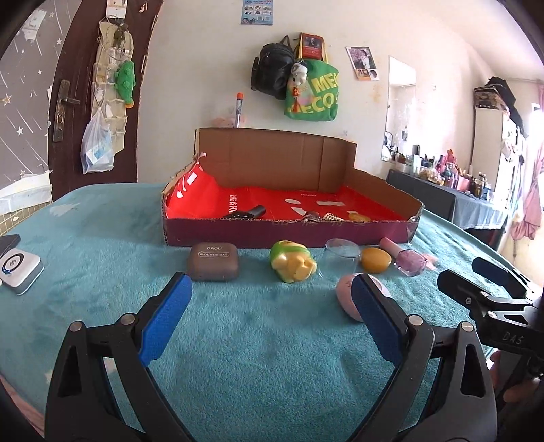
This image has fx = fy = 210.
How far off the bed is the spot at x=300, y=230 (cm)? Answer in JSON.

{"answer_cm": 2.7}

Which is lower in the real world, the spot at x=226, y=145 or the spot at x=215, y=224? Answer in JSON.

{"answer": "spot at x=215, y=224"}

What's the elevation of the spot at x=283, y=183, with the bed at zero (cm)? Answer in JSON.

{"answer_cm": 1.9}

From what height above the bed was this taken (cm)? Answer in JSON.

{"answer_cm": 12.5}

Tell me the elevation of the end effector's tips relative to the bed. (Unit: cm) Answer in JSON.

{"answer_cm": 4.4}

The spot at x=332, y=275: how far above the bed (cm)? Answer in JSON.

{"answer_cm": 0.0}

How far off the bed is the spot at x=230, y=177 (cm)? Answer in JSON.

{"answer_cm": 2.8}

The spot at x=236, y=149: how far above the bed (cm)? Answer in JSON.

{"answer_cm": 9.0}

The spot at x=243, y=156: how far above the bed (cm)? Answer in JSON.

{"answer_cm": 7.7}

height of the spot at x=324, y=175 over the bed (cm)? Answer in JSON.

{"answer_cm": 4.7}

